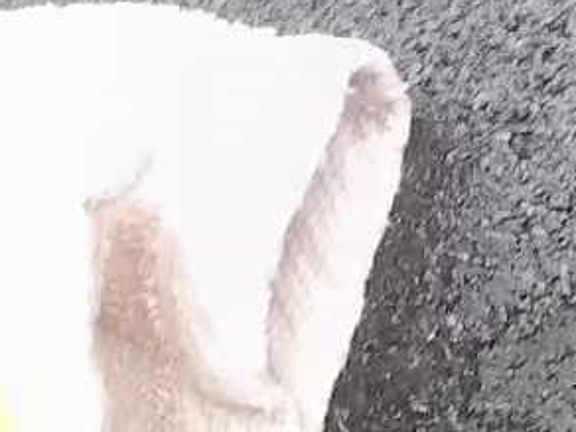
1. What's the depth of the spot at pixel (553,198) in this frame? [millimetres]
Around 128 millimetres.
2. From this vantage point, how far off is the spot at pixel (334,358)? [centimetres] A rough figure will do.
About 14 centimetres.
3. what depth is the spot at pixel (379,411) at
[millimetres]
Roughly 135 millimetres.
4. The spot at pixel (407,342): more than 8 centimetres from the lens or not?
Yes
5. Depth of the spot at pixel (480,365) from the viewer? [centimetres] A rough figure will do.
Around 13 centimetres.
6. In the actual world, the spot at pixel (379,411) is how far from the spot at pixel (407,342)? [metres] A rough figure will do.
About 0.01 metres.
